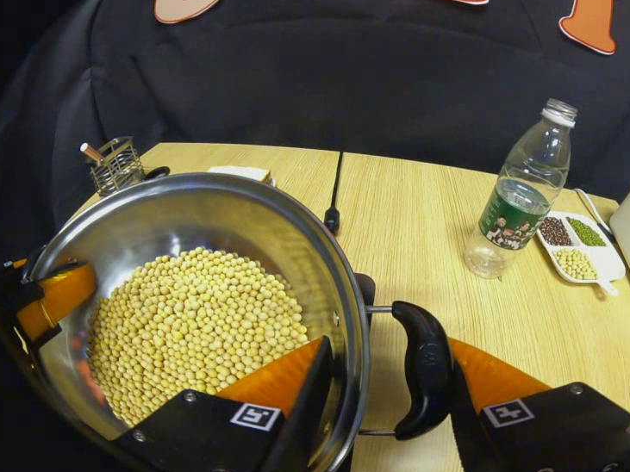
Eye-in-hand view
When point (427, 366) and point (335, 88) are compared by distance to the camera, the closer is point (427, 366).
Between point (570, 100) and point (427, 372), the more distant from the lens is point (570, 100).
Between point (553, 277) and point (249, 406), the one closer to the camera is point (249, 406).
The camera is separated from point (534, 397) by 5.2 centimetres.
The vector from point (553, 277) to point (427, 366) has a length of 29.1 centimetres.
